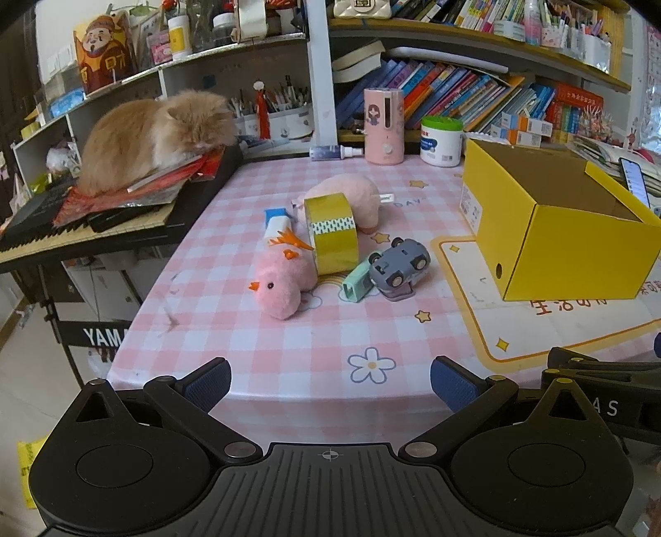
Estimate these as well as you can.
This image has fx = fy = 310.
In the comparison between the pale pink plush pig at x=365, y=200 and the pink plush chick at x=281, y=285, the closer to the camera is the pink plush chick.
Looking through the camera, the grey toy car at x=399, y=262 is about 0.298 metres away.
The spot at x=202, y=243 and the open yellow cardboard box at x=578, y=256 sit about 0.493 metres from each other.
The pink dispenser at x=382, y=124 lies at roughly 0.562 metres from the camera.
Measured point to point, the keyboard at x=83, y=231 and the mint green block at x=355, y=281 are 0.608 metres apart.
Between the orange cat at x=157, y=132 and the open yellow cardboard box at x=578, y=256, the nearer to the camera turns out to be the open yellow cardboard box.
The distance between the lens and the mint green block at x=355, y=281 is 0.308 metres.
